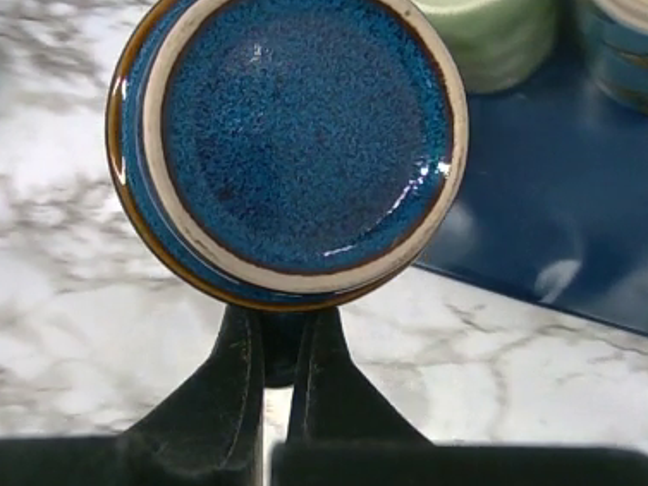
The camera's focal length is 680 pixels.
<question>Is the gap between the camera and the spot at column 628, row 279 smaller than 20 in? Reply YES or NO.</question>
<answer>YES</answer>
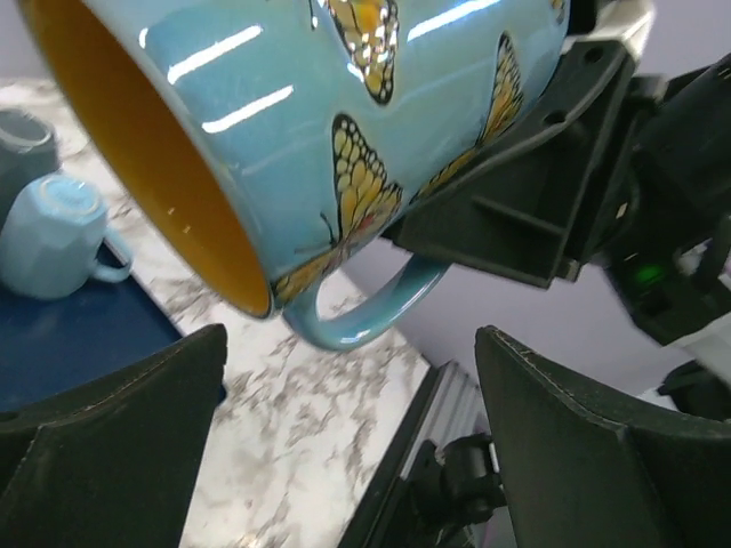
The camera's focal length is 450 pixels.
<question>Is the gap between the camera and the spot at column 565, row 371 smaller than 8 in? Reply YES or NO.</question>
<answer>YES</answer>
